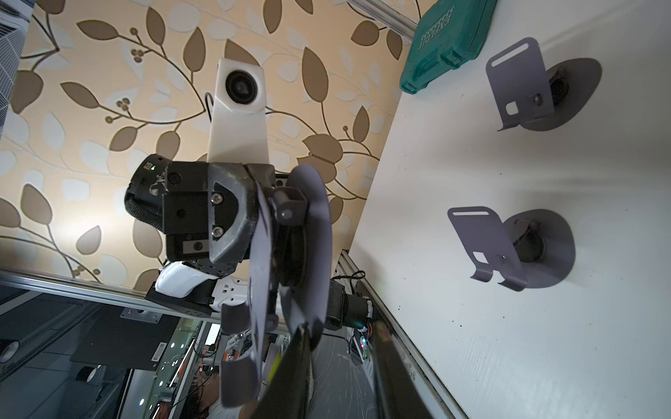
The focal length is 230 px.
Prompt: how far r the fingers from the grey round-based metal phone stand seen at column 525, row 248
Response: 26.4 centimetres.

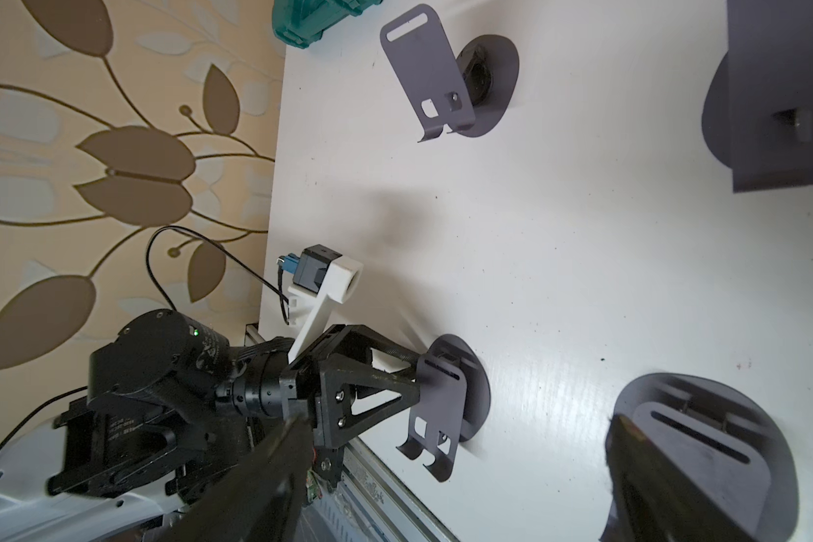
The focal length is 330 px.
Prompt: how far r the fingers from the grey round-based metal phone stand seen at column 707, row 426
Response: 14.9 centimetres.

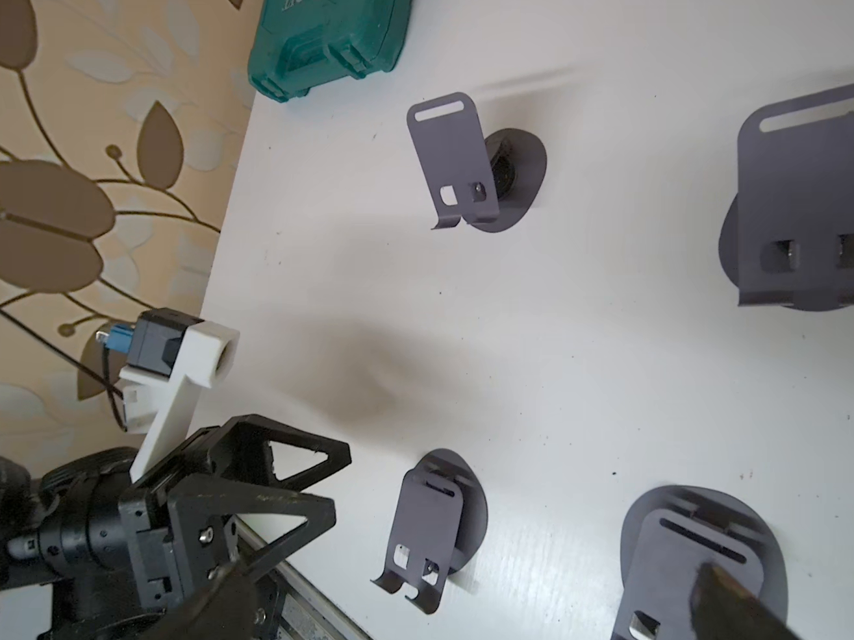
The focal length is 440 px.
Prompt: how far r the fingers from the grey round-based metal phone stand seen at column 439, row 527
Response: 24.0 centimetres.

